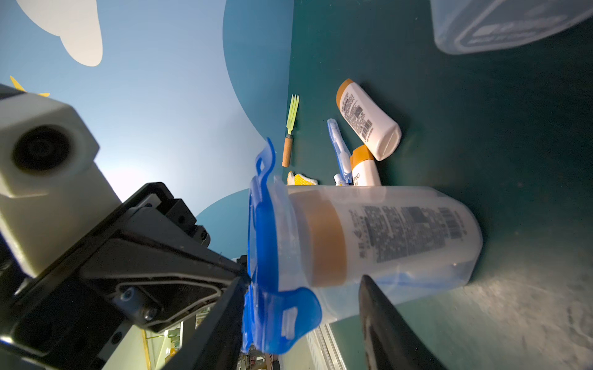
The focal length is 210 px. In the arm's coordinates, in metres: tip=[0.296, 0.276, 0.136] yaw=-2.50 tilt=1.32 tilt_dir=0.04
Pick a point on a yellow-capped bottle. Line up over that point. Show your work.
Yellow-capped bottle: at (385, 233)
Where the gripper would land: (298, 291)
Error right in the picture ≈ -0.004 m
Error up in the picture ≈ 0.022 m
Picture right, in the arm's axes = (cos(yaw), sin(yaw)) = (cos(-2.50), sin(-2.50)) = (-0.801, -0.598)
Picture up, in the arm's axes = (-sin(yaw), cos(yaw)) = (0.598, -0.801)
Move = error right × picture right + error up × picture up = -0.004 × (-0.801, -0.598) + 0.022 × (0.598, -0.801) = (0.016, -0.015) m
Goal = tip + move = (0.296, 0.276) + (0.016, -0.015) = (0.312, 0.261) m
Distance to move = √(0.016² + (-0.015)²) = 0.022 m
Lined up already (within 0.02 m)? 0.022 ≥ 0.02, so no
